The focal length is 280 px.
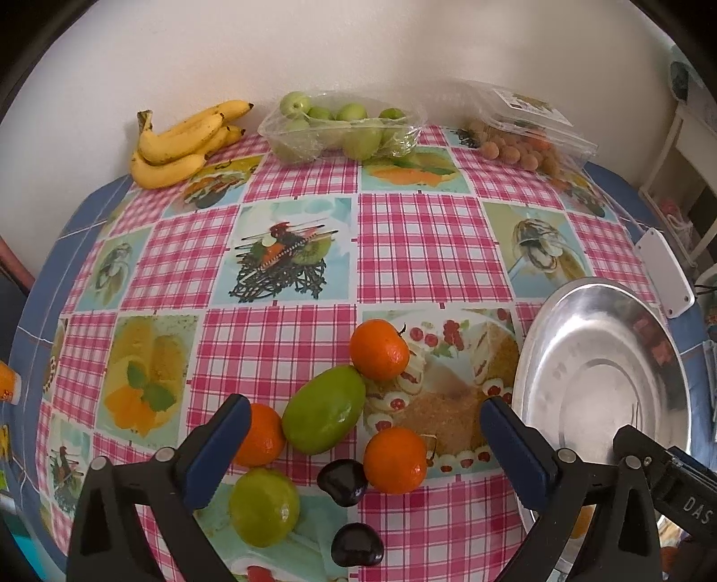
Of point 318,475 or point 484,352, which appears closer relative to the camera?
point 318,475

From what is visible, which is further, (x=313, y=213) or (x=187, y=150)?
(x=187, y=150)

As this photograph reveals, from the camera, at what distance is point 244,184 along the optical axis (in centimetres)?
27.0

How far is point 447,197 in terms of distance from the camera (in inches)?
9.70

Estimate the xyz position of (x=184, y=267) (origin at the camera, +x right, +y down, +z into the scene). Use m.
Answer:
(-0.169, -0.045, 0.219)

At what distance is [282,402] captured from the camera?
16.4 centimetres

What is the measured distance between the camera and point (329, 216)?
0.238 metres

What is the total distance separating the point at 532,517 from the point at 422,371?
0.117 metres

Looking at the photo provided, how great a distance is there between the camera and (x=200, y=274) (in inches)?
8.40

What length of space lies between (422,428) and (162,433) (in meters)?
0.185

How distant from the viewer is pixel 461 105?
30.6 cm

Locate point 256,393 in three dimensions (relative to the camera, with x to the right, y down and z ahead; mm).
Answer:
(-70, 52, 167)

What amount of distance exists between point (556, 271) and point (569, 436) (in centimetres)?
14.6

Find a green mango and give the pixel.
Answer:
(324,410)

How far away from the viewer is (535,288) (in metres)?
0.199

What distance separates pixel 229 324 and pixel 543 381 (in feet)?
0.767

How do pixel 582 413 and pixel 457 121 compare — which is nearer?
pixel 582 413

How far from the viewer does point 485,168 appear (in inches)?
11.11
